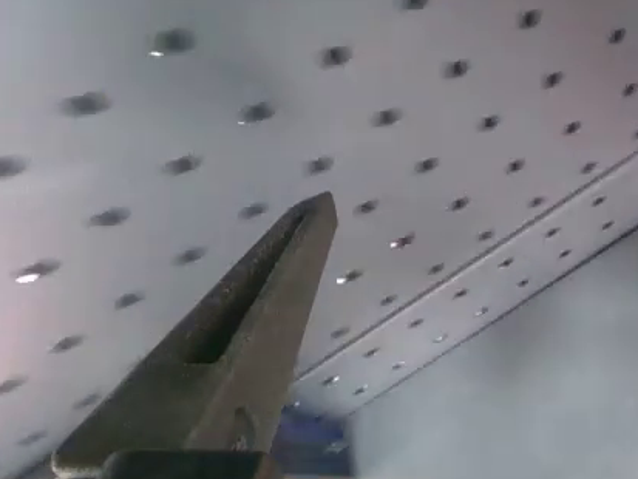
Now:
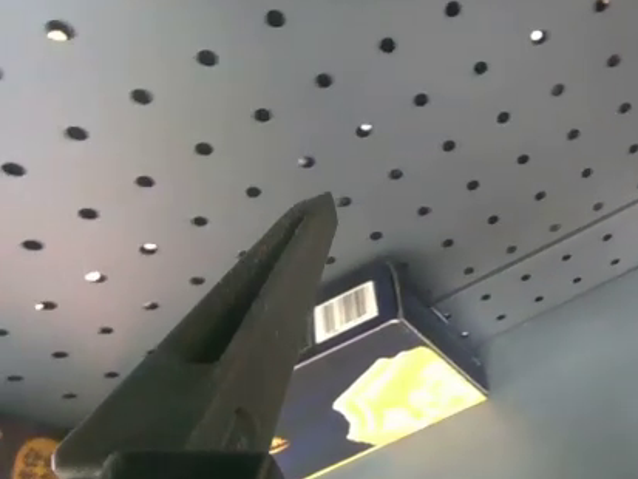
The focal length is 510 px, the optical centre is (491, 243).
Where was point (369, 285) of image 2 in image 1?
hidden
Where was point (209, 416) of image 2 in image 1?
on the gripper
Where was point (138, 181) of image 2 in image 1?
out of view
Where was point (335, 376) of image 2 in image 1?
out of view
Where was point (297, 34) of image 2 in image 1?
out of view
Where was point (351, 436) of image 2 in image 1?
out of view
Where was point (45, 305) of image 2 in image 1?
out of view
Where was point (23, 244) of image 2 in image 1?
out of view
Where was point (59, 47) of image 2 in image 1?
out of view
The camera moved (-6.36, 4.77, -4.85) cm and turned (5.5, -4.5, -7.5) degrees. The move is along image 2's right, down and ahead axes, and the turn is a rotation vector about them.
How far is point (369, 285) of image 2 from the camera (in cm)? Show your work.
Same point in image 1: hidden, so can't triangulate
Estimated depth ≈ 23.2 cm
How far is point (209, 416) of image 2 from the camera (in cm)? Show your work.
Same point in image 1: it moves with the camera, so can't triangulate
Estimated depth ≈ 7.0 cm
